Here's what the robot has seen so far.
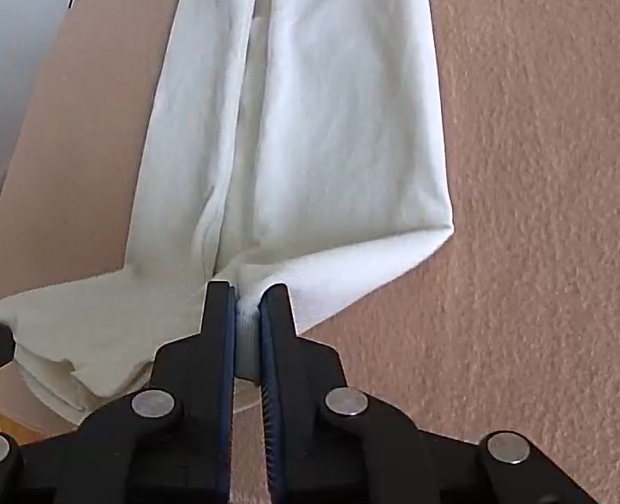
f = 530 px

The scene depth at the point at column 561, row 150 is 15.3 centimeters.
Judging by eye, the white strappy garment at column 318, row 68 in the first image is 22.8 centimeters from the camera.
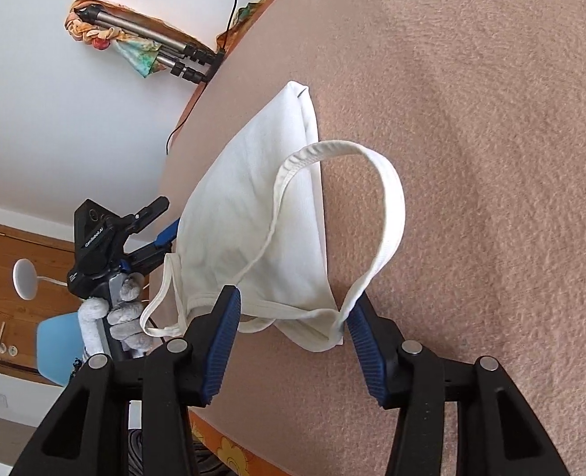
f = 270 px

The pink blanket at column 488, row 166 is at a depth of 9.0 centimeters.
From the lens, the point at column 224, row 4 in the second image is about 34.0 centimeters away.
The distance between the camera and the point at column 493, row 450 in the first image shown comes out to 7.3 centimeters.
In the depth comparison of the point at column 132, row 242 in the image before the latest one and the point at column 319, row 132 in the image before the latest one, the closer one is the point at column 319, row 132 in the image before the latest one.
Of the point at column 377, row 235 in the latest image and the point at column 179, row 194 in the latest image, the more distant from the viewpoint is the point at column 179, row 194 in the latest image.
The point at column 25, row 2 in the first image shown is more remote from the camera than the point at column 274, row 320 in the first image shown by 61.5 centimeters.
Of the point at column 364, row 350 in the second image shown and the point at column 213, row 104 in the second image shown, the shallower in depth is the point at column 364, row 350 in the second image shown.
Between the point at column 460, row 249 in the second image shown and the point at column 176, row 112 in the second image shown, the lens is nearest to the point at column 460, row 249 in the second image shown.
